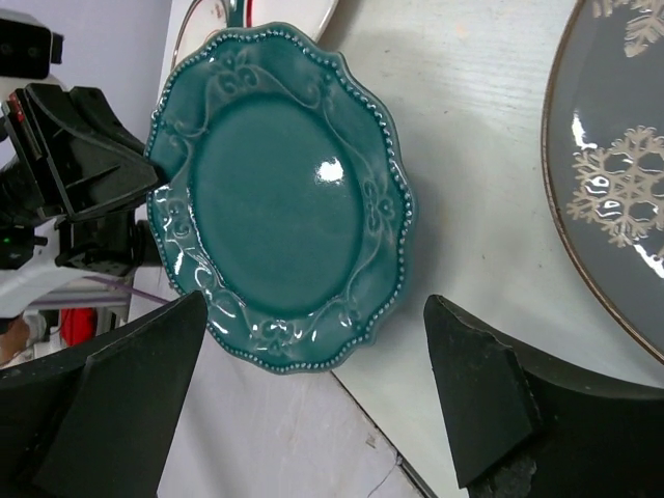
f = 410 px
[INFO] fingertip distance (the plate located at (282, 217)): 11.0 cm.
